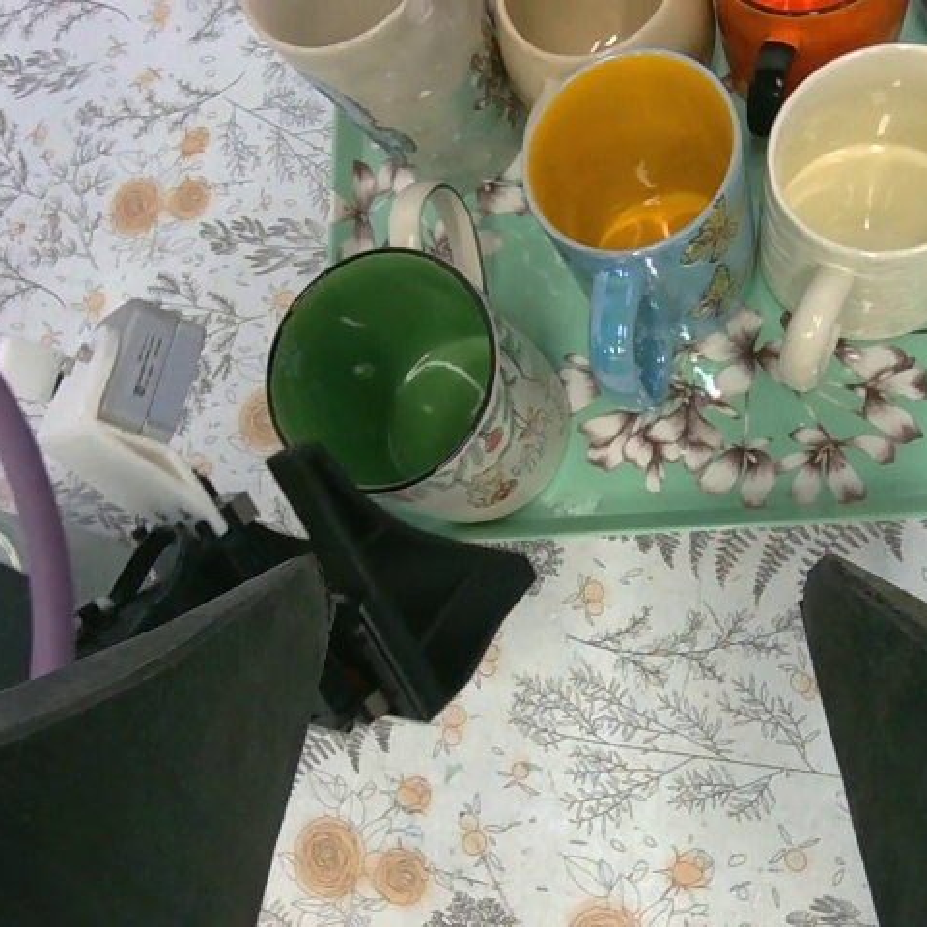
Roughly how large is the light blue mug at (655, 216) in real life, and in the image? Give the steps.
Physical size ~ 12.6 cm
Edges: (597, 62), (700, 335)
Size in the image = sqrt((700 - 597)**2 + (335 - 62)**2) = 292 px
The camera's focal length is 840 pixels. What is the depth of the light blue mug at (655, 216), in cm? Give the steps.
Depth = focal length * physical size / size in the image = 840 * 12.6 / 292 = 36.2 cm
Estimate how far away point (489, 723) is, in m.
0.414
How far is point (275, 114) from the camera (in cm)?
51.2
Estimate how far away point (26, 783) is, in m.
0.068
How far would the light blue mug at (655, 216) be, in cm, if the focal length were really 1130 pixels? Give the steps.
Depth = focal length * physical size / size in the image = 1130 * 12.6 / 292 = 48.8 cm
